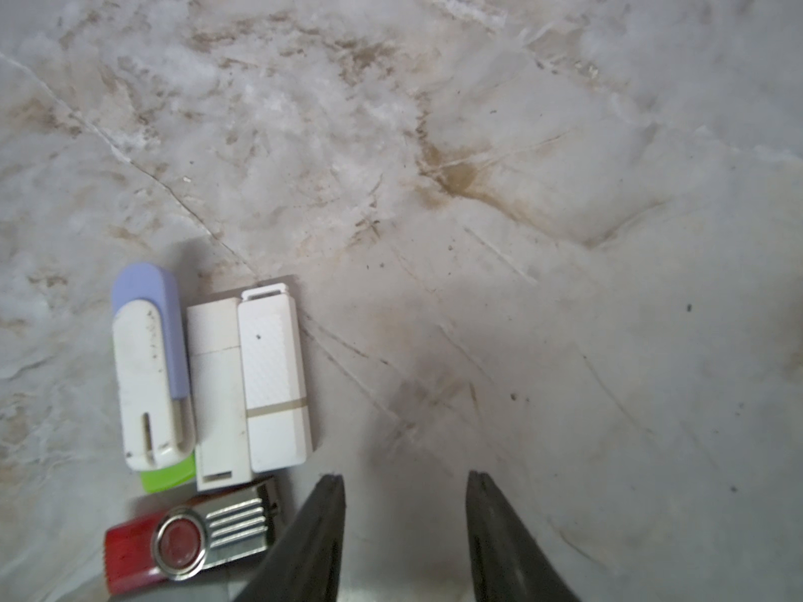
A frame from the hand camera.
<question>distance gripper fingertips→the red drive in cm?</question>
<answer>7.3 centimeters</answer>
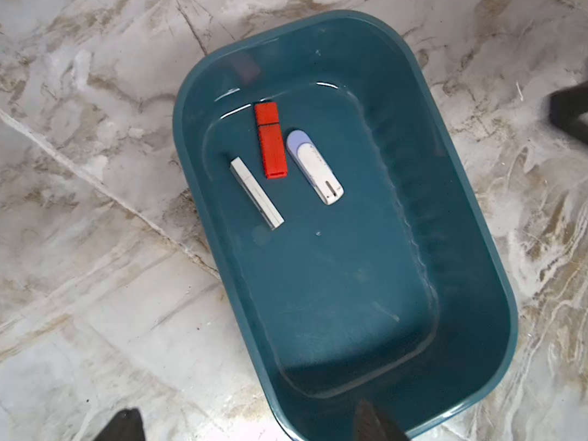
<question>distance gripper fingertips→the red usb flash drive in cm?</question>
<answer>20.2 centimeters</answer>
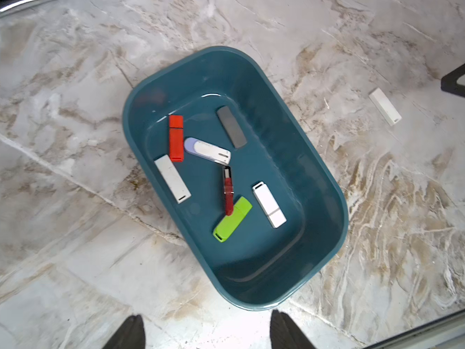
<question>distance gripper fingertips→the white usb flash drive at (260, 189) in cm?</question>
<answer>21.4 centimeters</answer>
